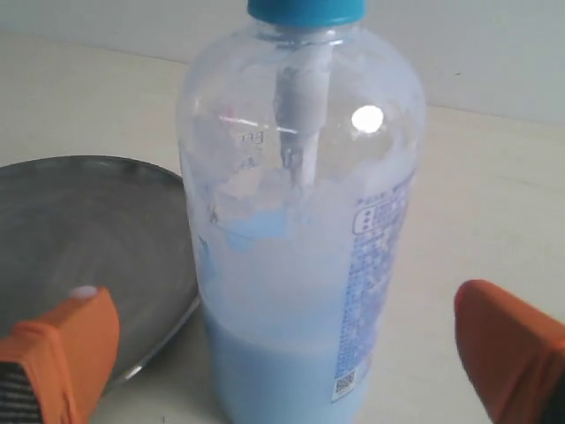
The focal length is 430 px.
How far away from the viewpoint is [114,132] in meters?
0.486

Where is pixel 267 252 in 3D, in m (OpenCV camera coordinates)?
(-0.004, 0.018, 0.138)

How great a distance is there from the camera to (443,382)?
0.236 ft

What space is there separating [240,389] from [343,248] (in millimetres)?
100

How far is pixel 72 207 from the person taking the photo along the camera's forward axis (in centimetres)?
36.6

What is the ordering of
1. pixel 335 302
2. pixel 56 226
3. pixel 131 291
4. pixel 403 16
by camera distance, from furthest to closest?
pixel 403 16
pixel 56 226
pixel 131 291
pixel 335 302

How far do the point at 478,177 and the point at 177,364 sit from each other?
1.306 ft

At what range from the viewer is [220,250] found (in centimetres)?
14.9

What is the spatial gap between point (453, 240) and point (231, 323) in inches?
9.20

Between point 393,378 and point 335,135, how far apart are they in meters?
0.067

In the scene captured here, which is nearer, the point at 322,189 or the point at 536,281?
the point at 322,189

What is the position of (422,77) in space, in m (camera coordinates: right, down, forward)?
(0.172, -0.143, 0.533)

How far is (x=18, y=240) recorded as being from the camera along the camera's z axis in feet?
1.098

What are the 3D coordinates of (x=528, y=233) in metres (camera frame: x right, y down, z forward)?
(0.198, 0.031, 0.352)

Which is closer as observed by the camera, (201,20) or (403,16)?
(403,16)

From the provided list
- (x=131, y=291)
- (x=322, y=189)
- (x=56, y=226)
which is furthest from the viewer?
(x=56, y=226)

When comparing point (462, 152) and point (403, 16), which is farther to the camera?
point (403, 16)

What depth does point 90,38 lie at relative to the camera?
70.1 cm

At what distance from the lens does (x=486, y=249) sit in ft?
1.103

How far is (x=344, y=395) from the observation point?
200 mm

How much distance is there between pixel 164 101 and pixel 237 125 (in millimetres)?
459

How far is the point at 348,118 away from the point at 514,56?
0.439 m

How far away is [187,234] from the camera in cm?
33.9
